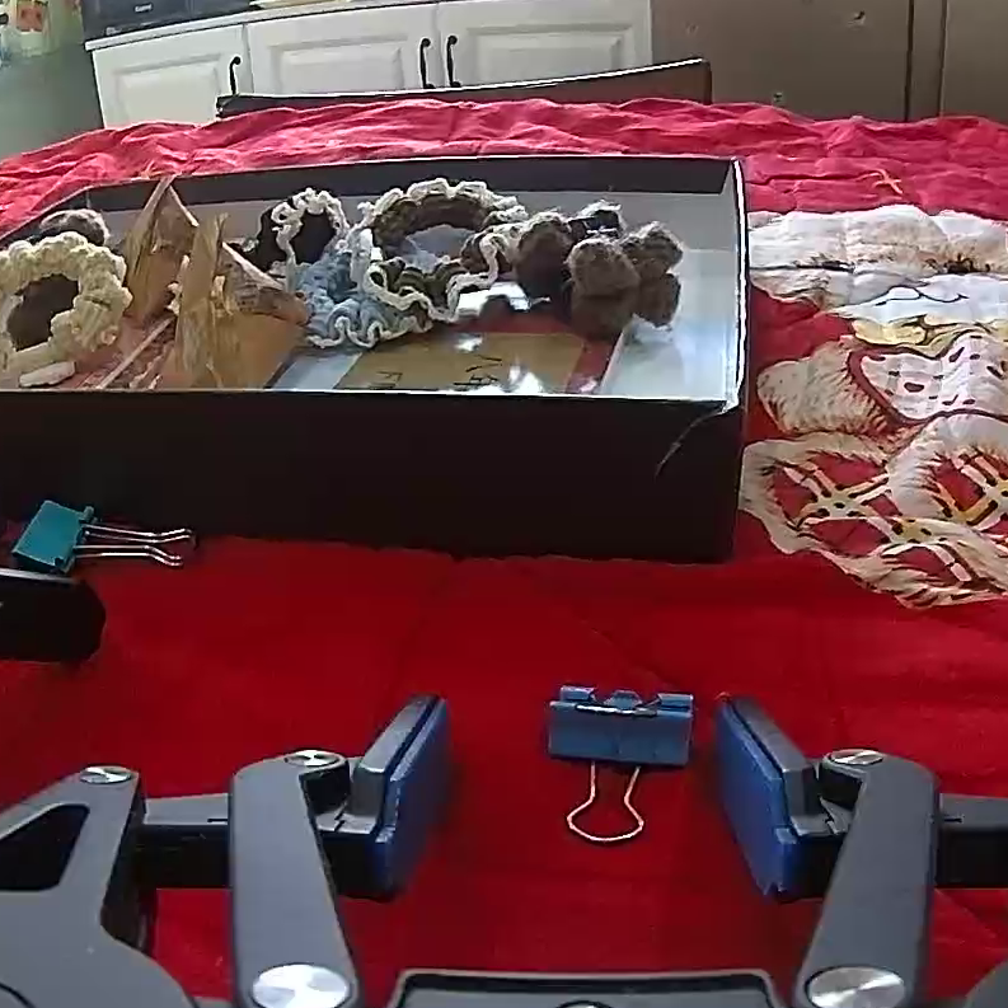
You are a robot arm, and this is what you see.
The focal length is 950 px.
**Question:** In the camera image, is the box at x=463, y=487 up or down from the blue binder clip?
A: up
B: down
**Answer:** A

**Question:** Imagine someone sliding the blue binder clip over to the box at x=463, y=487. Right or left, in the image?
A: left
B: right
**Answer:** A

